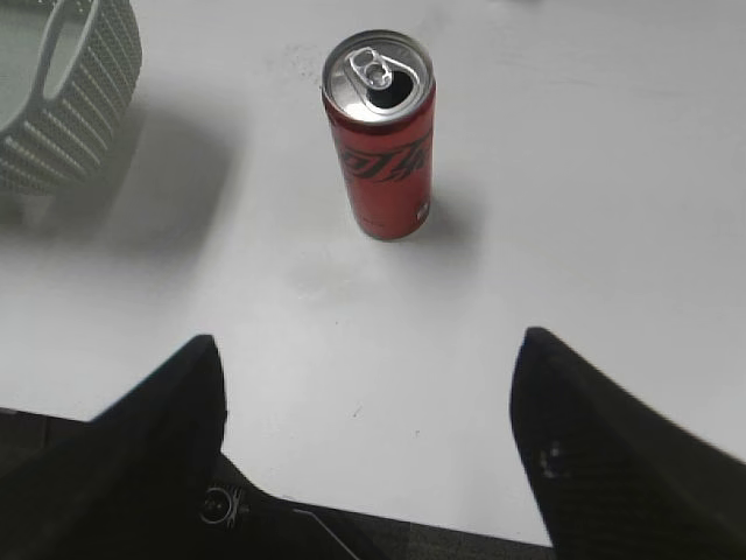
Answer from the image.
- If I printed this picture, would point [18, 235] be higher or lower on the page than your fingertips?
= higher
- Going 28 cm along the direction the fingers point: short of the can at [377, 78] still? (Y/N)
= N
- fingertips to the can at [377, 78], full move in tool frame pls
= right by 0.7 cm, up by 3.9 cm, forward by 17.8 cm
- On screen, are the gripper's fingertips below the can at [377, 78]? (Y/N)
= Y
